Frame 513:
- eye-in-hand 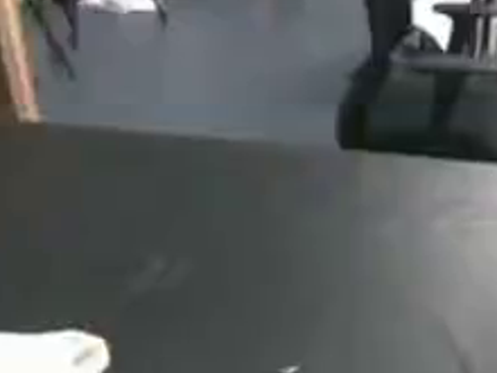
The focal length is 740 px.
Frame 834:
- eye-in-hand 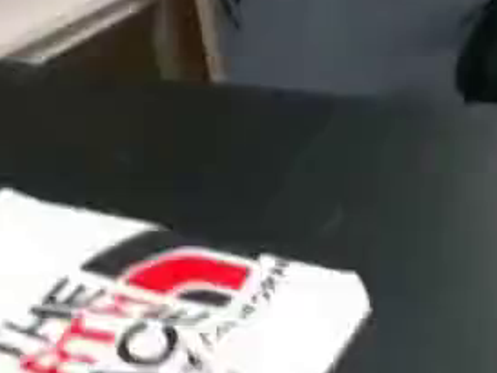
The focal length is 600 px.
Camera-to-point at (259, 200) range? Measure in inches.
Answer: Close to 19.1 in.
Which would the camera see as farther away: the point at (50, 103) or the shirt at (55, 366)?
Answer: The point at (50, 103) sits farther back.
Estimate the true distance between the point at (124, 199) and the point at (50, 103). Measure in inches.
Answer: Straight line: 10.0 in.
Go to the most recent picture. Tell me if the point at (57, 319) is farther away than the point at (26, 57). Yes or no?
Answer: No
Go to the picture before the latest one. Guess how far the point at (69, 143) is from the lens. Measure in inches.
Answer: Estimated at 26.3 in.
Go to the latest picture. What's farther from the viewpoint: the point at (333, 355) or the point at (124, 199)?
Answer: I'd go with the point at (124, 199).
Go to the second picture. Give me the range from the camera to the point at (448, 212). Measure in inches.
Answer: Close to 17.5 in.
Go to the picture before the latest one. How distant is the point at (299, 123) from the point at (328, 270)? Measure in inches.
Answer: Best guess: 103.6 in.
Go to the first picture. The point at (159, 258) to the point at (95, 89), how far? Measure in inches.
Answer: roughly 118.6 in
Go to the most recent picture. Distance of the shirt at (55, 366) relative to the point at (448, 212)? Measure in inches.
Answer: Roughly 11.7 in.
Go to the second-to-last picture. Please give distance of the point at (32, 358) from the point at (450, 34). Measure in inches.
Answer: Just about 64.5 in.
